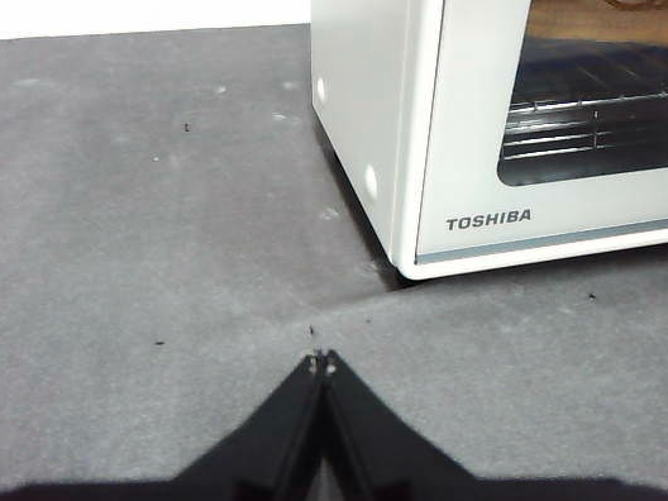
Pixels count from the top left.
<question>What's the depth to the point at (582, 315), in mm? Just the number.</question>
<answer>289</answer>
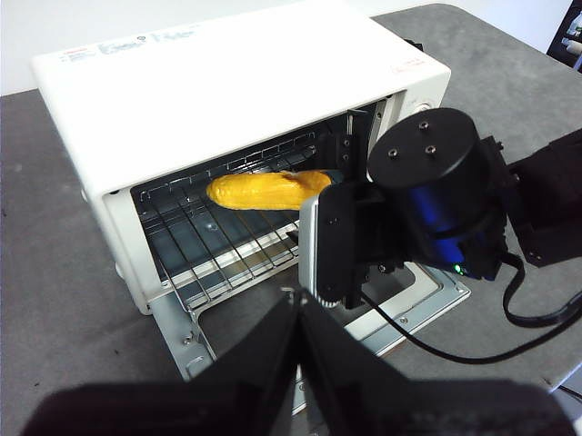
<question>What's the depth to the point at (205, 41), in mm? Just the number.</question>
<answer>427</answer>
